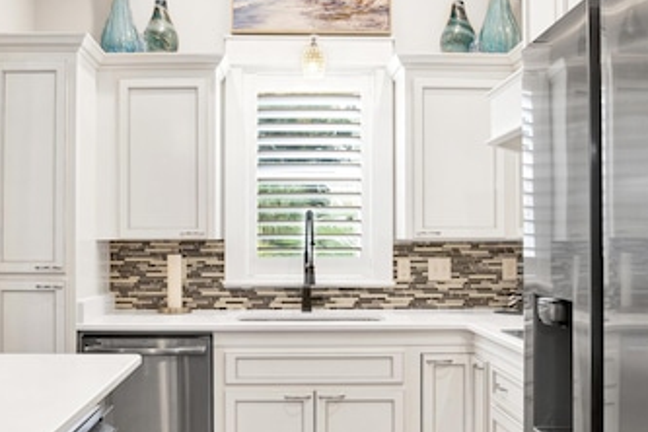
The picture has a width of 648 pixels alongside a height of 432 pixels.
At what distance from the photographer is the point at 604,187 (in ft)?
3.72

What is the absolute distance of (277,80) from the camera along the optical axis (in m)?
4.08

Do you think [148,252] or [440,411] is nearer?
[440,411]

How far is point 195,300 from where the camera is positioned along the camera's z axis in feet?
13.2

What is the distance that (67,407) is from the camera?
1.55 meters

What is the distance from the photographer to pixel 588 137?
124 centimetres

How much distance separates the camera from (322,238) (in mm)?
4057

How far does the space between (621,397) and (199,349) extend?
2533 mm

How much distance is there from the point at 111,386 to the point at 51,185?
71.8 inches

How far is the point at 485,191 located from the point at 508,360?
119 cm

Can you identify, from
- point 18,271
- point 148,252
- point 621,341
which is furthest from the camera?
point 148,252

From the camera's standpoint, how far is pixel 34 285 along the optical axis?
3.34 metres

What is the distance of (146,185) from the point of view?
379cm

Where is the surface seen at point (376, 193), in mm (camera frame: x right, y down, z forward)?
(288, -122, 4053)

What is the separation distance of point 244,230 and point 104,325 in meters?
0.98

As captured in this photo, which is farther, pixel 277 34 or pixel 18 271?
pixel 277 34

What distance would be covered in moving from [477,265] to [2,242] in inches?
99.0

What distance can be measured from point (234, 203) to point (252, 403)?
1.16 meters

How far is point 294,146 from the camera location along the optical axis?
4.07 meters

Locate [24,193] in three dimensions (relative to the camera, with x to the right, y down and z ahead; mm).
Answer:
(-1430, -106, 3376)

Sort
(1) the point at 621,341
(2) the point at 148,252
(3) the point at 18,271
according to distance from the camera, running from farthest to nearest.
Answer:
(2) the point at 148,252 → (3) the point at 18,271 → (1) the point at 621,341

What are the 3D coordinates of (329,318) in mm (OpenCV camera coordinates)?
(27, 555, 3901)

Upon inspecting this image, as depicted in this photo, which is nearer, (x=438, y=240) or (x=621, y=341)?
(x=621, y=341)
